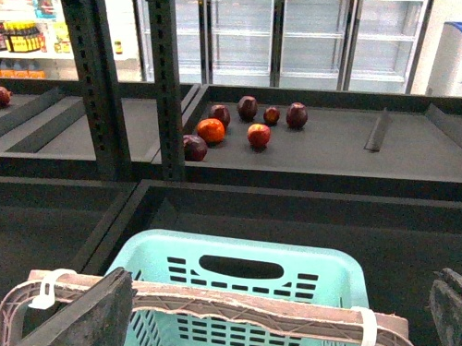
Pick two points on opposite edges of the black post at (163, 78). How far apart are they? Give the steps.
Actual span ≈ 4.6 cm
Edge pixels: (154, 79), (178, 77)
Apparent span = sqrt((178 - 154)^2 + (79 - 77)^2) = 24 px
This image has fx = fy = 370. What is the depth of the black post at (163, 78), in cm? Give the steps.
Distance from the camera = focal length * actual span / apparent span = 370 * 4.6 / 24 = 70.9 cm
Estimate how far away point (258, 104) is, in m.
1.558
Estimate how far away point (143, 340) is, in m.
0.460
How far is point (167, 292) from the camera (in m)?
0.231
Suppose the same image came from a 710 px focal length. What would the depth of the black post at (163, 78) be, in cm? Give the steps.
Distance from the camera = focal length * actual span / apparent span = 710 * 4.6 / 24 = 136.1 cm
